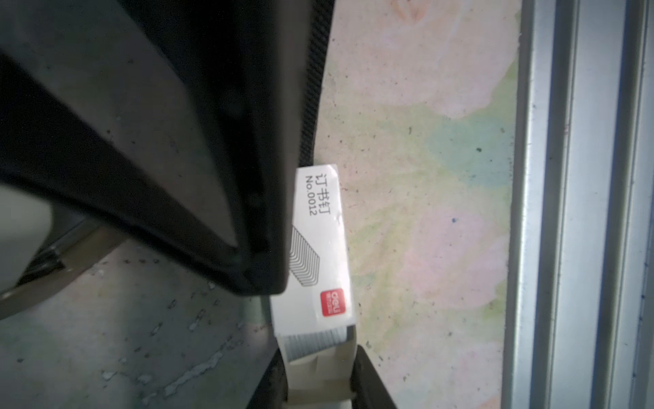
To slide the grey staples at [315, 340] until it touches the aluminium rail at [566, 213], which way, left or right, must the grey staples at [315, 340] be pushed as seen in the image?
right
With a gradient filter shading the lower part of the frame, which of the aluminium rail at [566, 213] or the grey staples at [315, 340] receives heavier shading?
the grey staples
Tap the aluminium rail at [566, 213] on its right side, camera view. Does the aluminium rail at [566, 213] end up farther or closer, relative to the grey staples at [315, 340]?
closer
